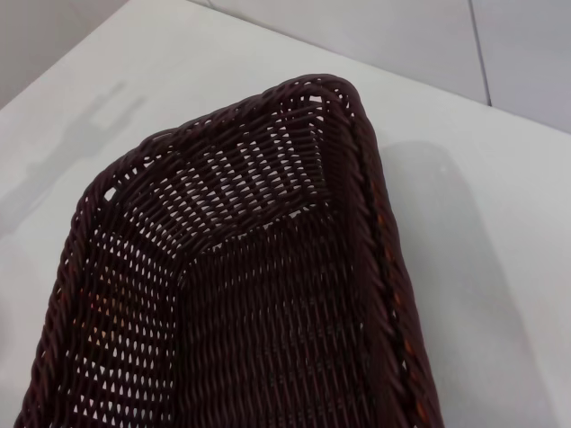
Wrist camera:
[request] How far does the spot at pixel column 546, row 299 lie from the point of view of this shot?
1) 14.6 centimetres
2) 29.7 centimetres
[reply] 2) 29.7 centimetres
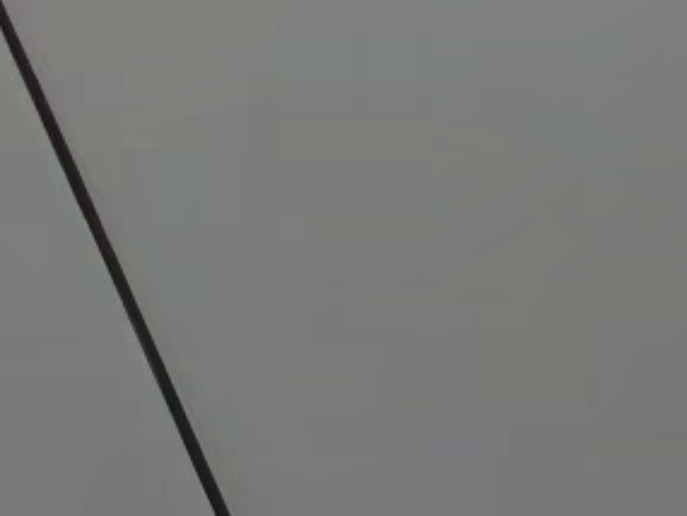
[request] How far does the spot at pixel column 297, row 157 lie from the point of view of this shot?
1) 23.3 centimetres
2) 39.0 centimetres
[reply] 2) 39.0 centimetres
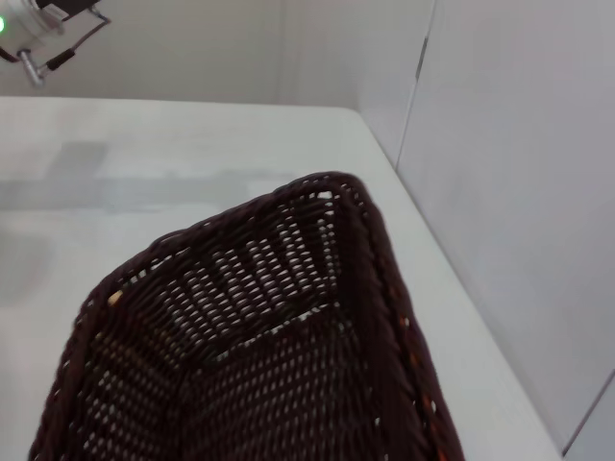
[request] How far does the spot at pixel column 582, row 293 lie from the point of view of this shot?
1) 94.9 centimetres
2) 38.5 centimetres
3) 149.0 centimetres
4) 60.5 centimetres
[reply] 2) 38.5 centimetres
